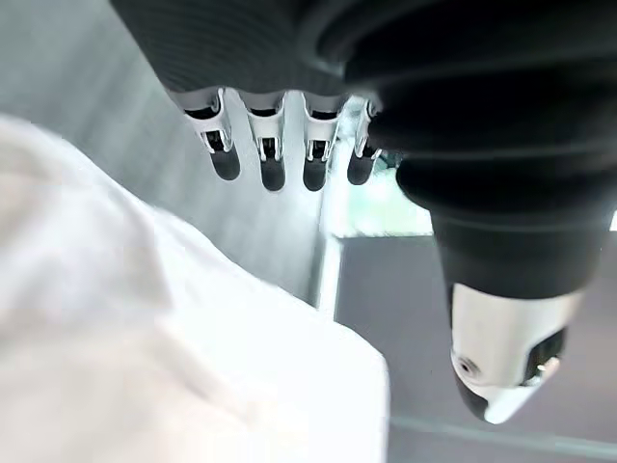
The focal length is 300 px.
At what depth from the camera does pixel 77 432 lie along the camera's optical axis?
0.551 feet

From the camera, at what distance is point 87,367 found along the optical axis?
0.18 m

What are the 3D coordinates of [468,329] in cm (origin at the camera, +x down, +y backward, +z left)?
(2.3, -8.8, -4.5)

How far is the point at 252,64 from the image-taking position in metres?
0.07

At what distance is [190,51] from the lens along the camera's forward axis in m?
0.07

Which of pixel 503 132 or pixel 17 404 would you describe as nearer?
pixel 503 132

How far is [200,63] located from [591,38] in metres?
0.07

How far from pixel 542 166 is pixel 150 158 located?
0.84m

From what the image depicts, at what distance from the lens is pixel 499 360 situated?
3.47 inches

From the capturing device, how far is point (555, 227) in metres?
0.06

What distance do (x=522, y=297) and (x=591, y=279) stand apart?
0.01 metres

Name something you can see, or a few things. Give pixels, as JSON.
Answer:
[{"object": "duvet", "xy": [146, 337]}]

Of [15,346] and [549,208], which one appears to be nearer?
[549,208]

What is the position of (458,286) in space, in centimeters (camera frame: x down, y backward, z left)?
(1.0, -8.1, -3.9)

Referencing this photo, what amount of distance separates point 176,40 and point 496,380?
0.13 metres

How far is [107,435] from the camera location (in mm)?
175

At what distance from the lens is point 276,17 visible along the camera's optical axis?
0.06 meters

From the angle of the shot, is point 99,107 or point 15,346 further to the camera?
point 99,107
